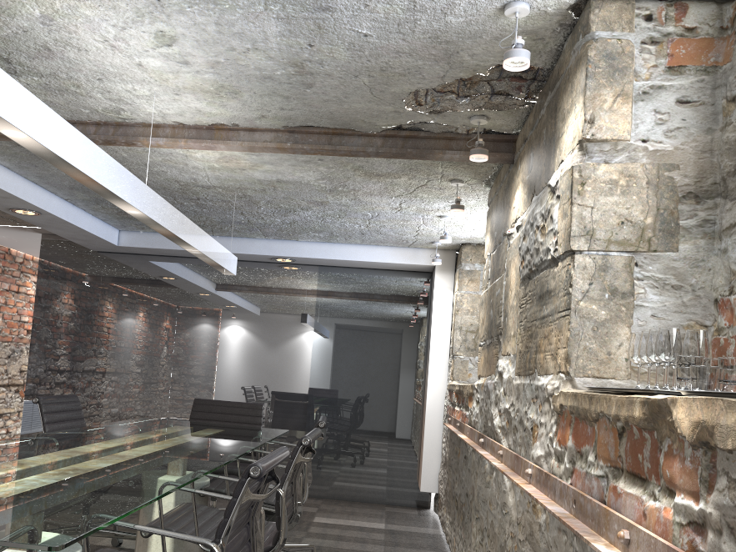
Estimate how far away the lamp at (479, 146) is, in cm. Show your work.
Endpoints: (479, 114), (479, 163)
Actual size ≈ 19.9 cm
Size in pixels = 163 - 114 = 49 px
Focal length ≈ 740 px
Distance from the camera = focal length * actual size / size in pixels = 740 * 19.9 / 49 = 300.5 cm
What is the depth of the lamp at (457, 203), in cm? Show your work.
Endpoints: (457, 178), (457, 214)
Actual size ≈ 19.4 cm
Size in pixels = 214 - 178 = 36 px
Distance from the camera = focal length * actual size / size in pixels = 740 * 19.4 / 36 = 398.8 cm
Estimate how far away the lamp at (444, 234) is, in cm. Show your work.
Endpoints: (445, 214), (445, 243)
Actual size ≈ 19.1 cm
Size in pixels = 243 - 214 = 29 px
Distance from the camera = focal length * actual size / size in pixels = 740 * 19.1 / 29 = 487.4 cm
